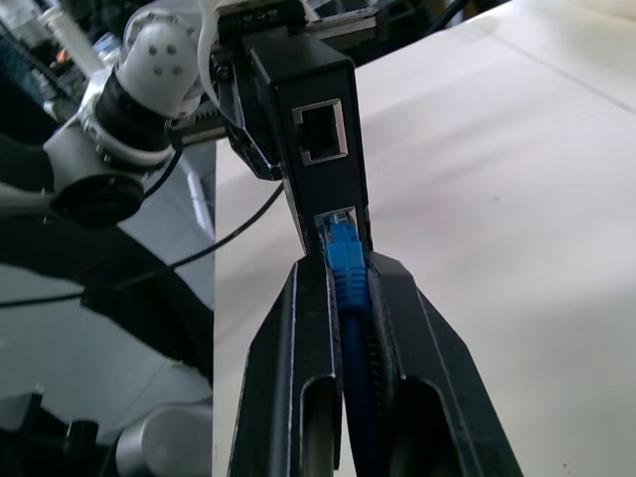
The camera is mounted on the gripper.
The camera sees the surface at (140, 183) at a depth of 289 millimeters.
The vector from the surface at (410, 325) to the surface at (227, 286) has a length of 288 millimeters.
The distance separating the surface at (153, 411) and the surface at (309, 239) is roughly 371 millimeters.
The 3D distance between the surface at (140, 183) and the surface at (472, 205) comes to 248 millimeters.
